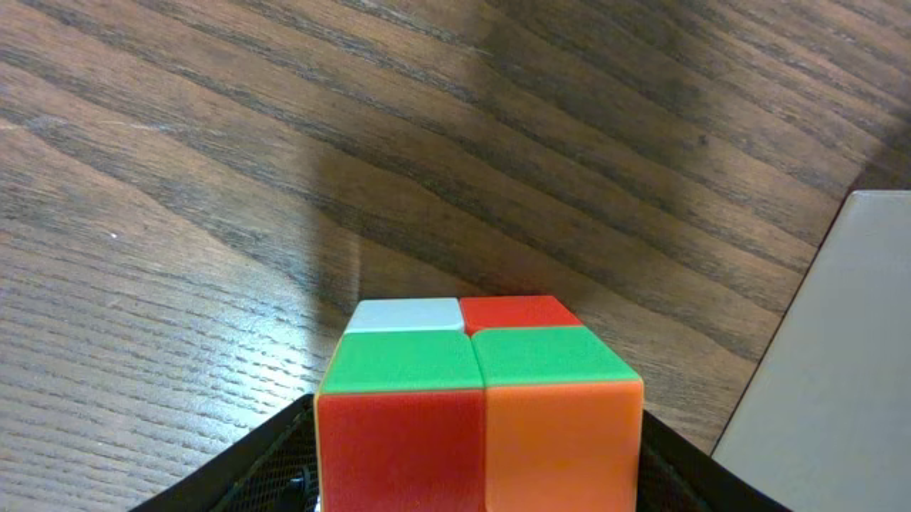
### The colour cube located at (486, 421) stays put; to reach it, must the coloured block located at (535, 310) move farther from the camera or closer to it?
Closer

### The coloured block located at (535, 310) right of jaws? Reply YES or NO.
YES

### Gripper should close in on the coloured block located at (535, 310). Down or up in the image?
Up

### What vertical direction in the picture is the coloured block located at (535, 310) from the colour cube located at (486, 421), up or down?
Up

